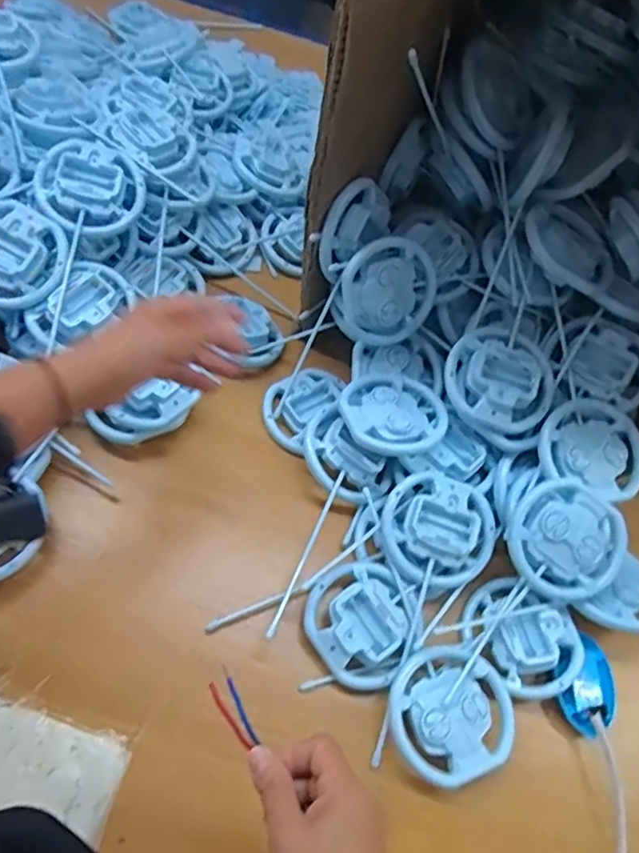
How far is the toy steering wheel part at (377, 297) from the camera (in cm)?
60.1
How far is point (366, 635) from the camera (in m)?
0.51
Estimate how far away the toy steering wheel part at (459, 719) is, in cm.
49.7
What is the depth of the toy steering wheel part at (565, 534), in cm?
52.5
